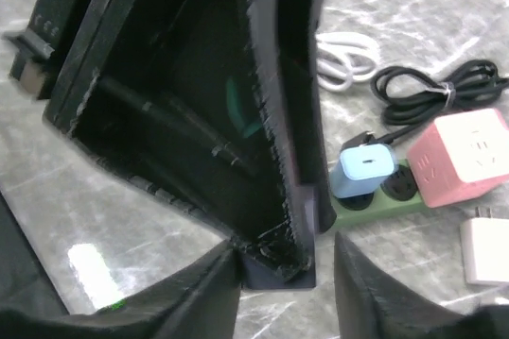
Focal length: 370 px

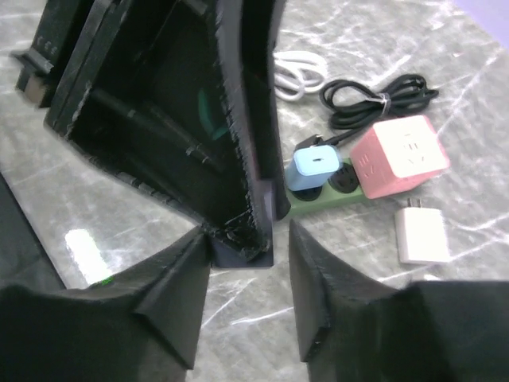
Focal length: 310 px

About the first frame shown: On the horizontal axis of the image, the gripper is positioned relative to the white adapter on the left.
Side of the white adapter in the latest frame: right.
